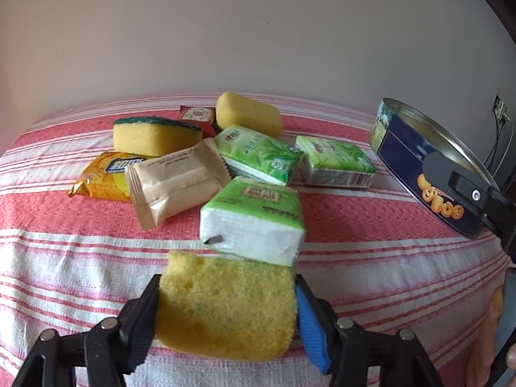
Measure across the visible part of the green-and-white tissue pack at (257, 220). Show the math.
True span: about 4.7 cm
Edge pixels: (203, 207), (305, 232)
Span in the image = sqrt((305 - 203)^2 + (232 - 207)^2) = 105 px
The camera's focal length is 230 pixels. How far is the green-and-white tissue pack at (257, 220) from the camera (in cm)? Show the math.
Depth = focal length * true span / span in the image = 230 * 4.7 / 105 = 10.3 cm
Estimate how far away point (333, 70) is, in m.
0.303
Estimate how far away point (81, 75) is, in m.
0.258
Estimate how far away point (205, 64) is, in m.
0.288
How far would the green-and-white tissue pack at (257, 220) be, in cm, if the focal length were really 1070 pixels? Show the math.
Depth = focal length * true span / span in the image = 1070 * 4.7 / 105 = 47.9 cm
